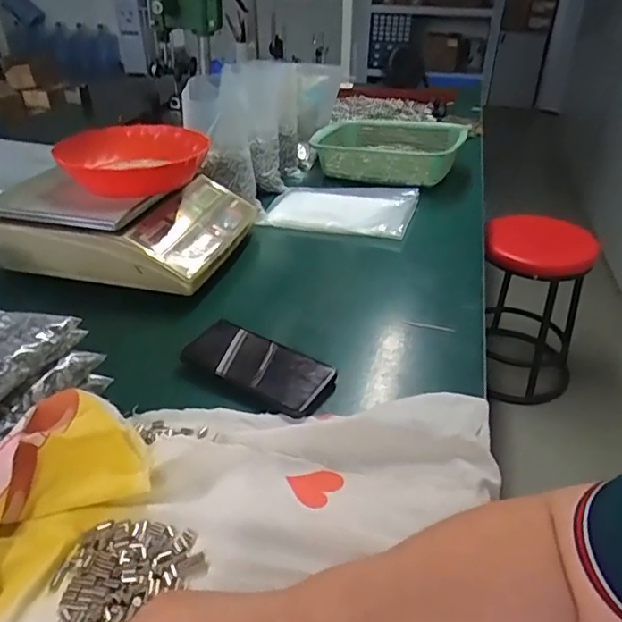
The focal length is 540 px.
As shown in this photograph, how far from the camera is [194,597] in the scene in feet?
0.89

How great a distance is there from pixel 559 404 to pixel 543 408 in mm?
78

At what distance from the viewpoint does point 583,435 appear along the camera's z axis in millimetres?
1678

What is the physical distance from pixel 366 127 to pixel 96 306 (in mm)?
720

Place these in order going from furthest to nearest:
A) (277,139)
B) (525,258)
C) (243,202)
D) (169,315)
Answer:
(525,258) → (277,139) → (243,202) → (169,315)

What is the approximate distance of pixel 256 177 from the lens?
1.03 m

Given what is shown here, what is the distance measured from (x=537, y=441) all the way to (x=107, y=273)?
137.9 cm

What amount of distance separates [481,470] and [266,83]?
85.2cm

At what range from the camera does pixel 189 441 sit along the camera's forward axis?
0.46m

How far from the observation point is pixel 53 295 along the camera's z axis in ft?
2.45

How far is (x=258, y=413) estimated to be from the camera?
541 mm

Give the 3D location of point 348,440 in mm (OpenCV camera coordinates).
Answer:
(33, 114, 481)

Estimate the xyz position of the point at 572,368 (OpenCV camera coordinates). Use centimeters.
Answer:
(81.0, 17.9, 168.4)

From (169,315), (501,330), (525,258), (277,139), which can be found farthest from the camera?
(501,330)

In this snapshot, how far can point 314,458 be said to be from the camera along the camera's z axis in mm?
480

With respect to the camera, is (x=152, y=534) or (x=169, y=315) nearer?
(x=152, y=534)

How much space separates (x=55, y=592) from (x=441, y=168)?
2.885ft

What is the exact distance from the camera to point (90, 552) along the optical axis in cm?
40.7

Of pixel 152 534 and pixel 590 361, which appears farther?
pixel 590 361

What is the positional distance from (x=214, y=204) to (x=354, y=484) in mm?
529

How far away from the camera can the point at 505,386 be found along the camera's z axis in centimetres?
161.7

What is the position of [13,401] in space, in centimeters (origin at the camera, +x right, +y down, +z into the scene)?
(-25.6, 7.8, 46.7)

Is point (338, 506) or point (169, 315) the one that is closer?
point (338, 506)
